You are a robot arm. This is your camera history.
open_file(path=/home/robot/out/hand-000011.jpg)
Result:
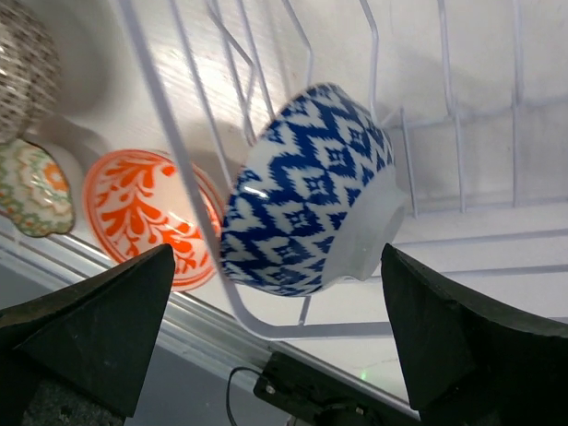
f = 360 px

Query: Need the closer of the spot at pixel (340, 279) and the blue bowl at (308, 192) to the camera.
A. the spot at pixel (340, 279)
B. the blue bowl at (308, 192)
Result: B. the blue bowl at (308, 192)
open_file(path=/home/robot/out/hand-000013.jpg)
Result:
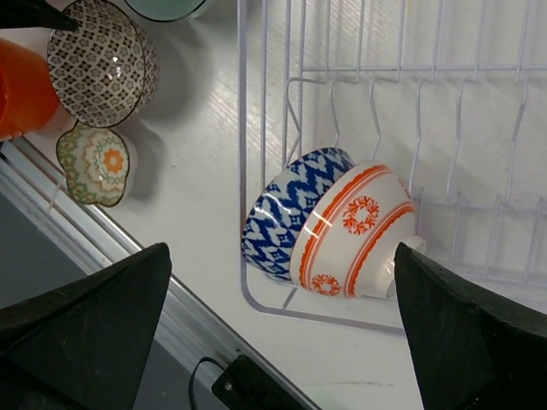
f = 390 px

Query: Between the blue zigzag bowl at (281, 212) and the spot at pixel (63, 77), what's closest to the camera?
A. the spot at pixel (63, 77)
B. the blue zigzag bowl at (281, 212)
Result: B. the blue zigzag bowl at (281, 212)
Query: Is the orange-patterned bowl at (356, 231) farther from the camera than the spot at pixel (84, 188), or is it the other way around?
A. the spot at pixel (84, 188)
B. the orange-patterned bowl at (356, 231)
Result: A. the spot at pixel (84, 188)
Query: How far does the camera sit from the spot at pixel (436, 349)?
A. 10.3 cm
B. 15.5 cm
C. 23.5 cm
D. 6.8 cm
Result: A. 10.3 cm
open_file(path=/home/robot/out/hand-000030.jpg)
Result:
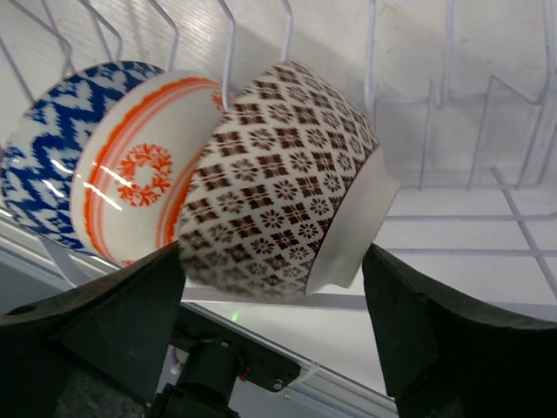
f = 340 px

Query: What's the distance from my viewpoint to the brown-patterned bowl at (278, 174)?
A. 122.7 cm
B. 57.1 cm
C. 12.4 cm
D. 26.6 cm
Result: C. 12.4 cm
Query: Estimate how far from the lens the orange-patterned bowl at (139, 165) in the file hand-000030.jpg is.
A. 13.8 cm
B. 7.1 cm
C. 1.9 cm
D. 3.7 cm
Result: A. 13.8 cm
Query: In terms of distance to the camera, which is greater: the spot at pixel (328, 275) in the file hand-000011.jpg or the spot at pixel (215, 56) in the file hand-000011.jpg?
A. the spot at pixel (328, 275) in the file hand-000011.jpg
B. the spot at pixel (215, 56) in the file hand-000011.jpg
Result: B. the spot at pixel (215, 56) in the file hand-000011.jpg
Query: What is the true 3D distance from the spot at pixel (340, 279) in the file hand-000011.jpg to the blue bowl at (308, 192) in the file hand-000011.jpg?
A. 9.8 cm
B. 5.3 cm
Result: B. 5.3 cm
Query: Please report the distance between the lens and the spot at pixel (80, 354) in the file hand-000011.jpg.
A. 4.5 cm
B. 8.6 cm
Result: B. 8.6 cm
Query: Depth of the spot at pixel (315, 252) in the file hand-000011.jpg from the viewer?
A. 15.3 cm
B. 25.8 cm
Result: A. 15.3 cm
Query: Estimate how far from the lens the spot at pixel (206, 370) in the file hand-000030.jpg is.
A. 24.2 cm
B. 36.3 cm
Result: B. 36.3 cm
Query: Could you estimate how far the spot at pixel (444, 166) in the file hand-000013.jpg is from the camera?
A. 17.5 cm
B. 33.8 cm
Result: B. 33.8 cm
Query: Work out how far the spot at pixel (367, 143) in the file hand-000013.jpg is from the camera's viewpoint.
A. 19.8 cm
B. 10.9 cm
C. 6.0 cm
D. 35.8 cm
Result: D. 35.8 cm
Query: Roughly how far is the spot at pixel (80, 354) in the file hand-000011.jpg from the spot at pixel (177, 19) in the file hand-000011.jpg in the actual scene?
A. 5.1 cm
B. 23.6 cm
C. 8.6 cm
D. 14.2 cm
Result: B. 23.6 cm
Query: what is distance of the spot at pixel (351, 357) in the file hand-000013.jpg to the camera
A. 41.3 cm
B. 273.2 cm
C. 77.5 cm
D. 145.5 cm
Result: A. 41.3 cm
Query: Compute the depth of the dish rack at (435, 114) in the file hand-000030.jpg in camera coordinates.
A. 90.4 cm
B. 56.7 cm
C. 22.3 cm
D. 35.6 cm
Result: C. 22.3 cm
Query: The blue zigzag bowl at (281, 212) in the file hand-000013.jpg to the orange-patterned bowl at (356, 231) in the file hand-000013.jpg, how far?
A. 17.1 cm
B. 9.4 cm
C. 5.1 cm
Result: C. 5.1 cm
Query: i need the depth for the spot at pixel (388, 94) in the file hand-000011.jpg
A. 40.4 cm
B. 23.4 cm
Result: B. 23.4 cm
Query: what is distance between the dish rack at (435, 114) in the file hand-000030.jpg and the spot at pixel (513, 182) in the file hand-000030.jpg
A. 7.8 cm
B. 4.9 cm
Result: A. 7.8 cm
